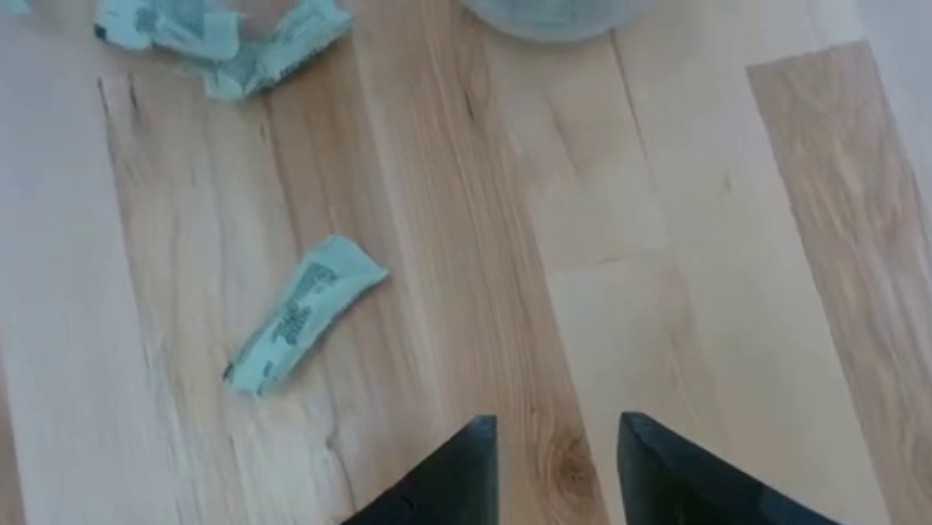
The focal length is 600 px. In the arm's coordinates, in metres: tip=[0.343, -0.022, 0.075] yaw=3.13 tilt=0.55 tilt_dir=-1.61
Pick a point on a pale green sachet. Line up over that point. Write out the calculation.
Pale green sachet: pixel (336, 275)
Where the gripper would land: (539, 450)
Gap right in the image ≈ -0.066 m
Gap up in the image ≈ 0.055 m
Image right, in the arm's axes = (cos(yaw), sin(yaw)) = (cos(3.13), sin(3.13)) = (-1.000, 0.012)
Image up, in the arm's axes = (-sin(yaw), cos(yaw)) = (-0.012, -1.000)
Move = gap right × image right + gap up × image up = -0.066 × (-1.000, 0.012) + 0.055 × (-0.012, -1.000) = (0.065, -0.056) m
Target = tip + move = (0.343, -0.022) + (0.065, -0.056) = (0.408, -0.078) m
Distance to move = √(0.065² + (-0.056)²) = 0.086 m
Lined up before the move (within 0.02 m)? 0.086 ≥ 0.02, so no
